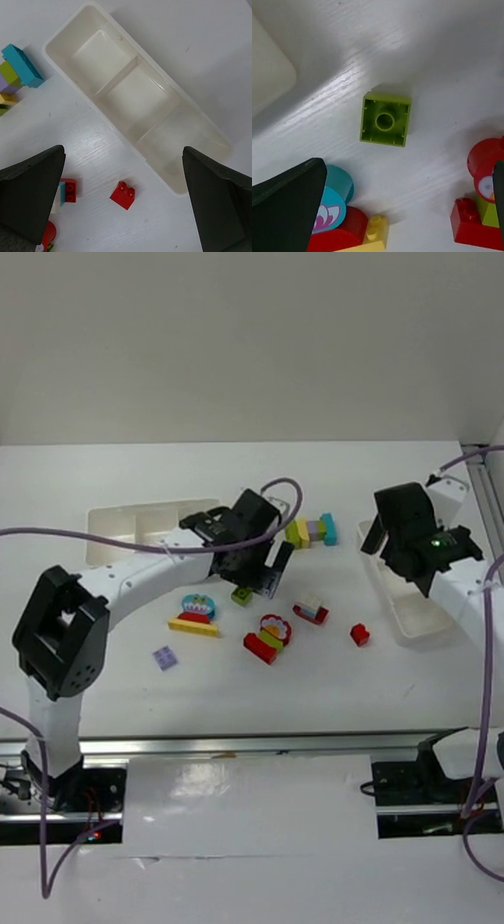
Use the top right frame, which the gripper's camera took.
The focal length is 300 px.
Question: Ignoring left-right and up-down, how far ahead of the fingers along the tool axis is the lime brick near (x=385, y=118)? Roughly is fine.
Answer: Ignoring sideways offset, the lime brick near (x=385, y=118) is ahead of the fingertips along the gripper's axis by 6 cm.

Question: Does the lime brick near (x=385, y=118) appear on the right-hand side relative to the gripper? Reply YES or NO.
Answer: NO

